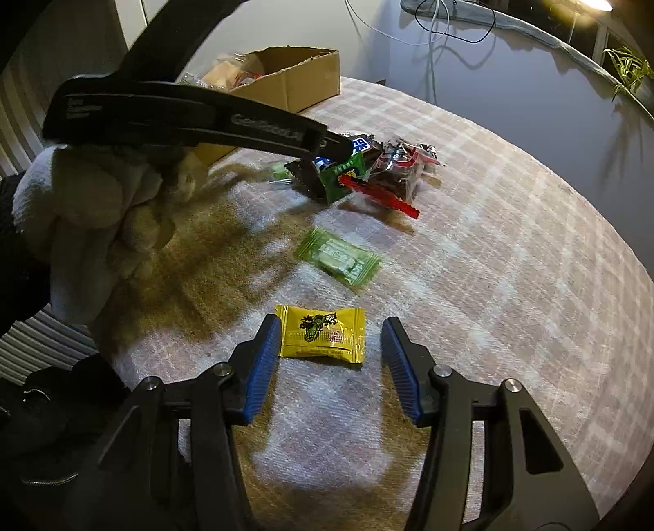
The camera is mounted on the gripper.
1. What's the camera's distance to the green sachet located at <337, 261>? No need to be exact. Write numbers in words.
Fourteen centimetres.
2. Give me a length estimate for the green sachet located at <337, 261>. No need to be exact. Write numbers in words.
Five centimetres.
3. depth of the yellow sachet located at <321, 335>
No need to be exact. Write numbers in words.
Twelve centimetres.
